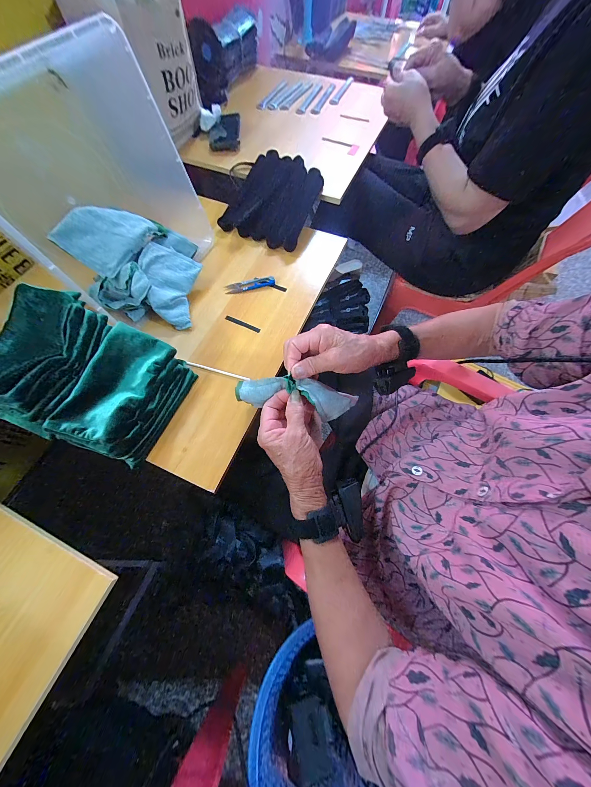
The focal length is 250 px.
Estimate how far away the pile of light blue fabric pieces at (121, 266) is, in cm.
47.9
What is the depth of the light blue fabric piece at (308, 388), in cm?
34.2
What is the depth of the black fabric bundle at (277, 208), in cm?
58.1
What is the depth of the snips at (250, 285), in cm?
52.4
